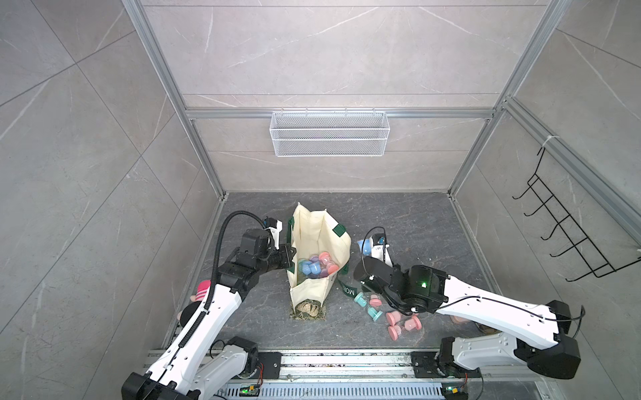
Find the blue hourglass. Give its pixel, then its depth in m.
(315, 267), 0.864 m
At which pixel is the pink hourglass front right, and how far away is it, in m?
(414, 323), 0.816 m
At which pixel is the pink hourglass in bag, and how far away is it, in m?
(325, 258), 0.915 m
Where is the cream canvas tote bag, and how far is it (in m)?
(314, 231), 0.962 m
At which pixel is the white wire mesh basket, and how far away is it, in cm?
(364, 136), 90.3 cm
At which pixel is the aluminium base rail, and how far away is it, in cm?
(317, 375), 74.4 cm
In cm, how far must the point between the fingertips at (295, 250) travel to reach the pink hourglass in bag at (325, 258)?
17.4
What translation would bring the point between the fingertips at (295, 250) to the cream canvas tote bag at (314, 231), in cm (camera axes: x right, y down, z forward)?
5.3, -4.4, 18.4
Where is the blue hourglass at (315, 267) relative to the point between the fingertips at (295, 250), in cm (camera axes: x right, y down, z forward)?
6.2, 7.6, 8.6
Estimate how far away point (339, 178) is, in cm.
120.6
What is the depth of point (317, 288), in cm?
73.6
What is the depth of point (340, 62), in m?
0.812
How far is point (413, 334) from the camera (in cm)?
81.5
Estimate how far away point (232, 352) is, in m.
0.620
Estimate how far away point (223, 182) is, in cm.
122.2
